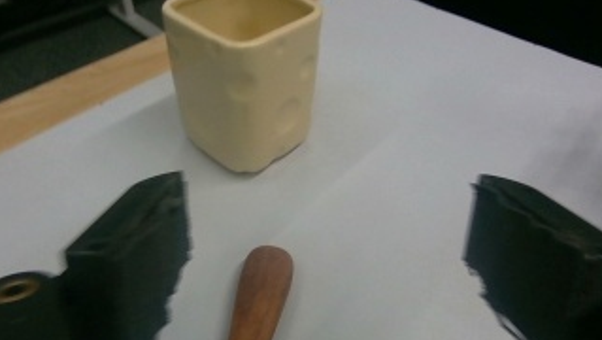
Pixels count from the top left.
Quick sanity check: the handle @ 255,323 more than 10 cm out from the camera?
yes
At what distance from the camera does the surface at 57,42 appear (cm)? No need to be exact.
Roughly 159 cm.
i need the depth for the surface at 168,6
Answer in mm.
Maybe 258 mm.
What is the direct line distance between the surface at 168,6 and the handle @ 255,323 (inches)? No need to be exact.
They're about 8 in apart.
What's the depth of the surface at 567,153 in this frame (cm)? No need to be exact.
Its depth is about 35 cm.
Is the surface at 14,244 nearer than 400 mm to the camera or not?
yes
